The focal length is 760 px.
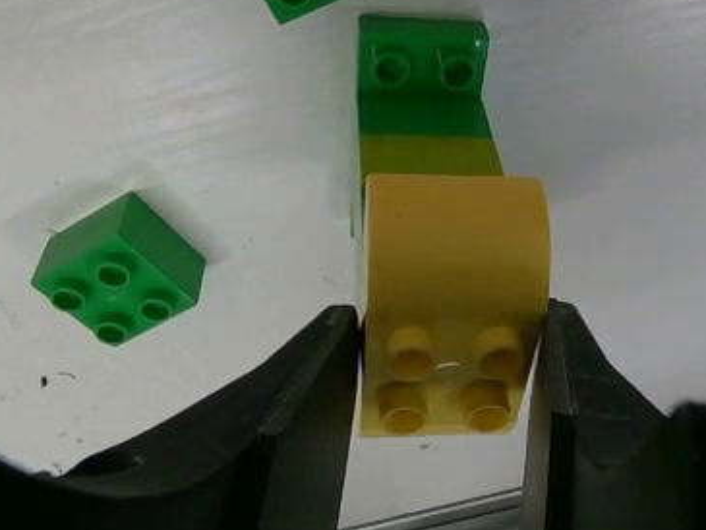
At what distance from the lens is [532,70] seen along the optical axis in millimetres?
193

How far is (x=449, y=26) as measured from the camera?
18.0cm

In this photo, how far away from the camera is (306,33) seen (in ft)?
0.612

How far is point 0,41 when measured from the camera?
188mm

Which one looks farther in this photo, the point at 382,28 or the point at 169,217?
the point at 169,217

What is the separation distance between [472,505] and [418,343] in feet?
0.738

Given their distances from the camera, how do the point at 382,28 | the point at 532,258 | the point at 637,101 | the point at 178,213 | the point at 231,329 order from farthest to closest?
1. the point at 231,329
2. the point at 178,213
3. the point at 637,101
4. the point at 382,28
5. the point at 532,258

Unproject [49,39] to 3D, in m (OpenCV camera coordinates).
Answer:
(-0.072, -0.054, 0.188)

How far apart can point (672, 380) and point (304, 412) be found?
0.222 metres

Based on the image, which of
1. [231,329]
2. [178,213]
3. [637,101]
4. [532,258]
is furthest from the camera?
[231,329]

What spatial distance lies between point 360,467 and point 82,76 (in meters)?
0.186

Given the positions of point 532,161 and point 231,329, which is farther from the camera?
point 231,329

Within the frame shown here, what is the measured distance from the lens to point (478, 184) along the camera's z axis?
0.441ft

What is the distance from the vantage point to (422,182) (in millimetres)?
135

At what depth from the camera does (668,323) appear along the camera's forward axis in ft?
0.849

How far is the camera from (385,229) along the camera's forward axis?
0.426 ft

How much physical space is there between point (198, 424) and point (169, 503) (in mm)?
32

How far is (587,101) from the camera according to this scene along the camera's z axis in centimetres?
19.9

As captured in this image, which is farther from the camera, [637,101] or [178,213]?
[178,213]

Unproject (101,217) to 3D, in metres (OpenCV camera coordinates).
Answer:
(-0.068, -0.013, 0.216)

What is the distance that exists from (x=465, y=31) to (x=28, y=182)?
0.407 ft

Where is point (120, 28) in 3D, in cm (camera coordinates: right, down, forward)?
(-5.5, -5.6, 18.6)

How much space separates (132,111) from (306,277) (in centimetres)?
7.2
